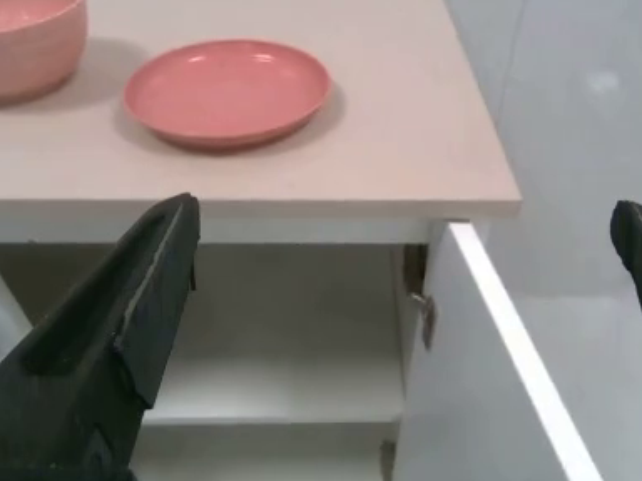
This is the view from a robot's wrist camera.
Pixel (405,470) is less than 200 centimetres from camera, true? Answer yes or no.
yes
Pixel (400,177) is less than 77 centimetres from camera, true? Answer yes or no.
yes
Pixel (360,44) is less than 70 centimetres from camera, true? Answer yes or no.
yes
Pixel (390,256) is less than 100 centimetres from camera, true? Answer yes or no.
yes
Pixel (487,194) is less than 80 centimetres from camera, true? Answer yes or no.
yes
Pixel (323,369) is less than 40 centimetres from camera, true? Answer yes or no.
no
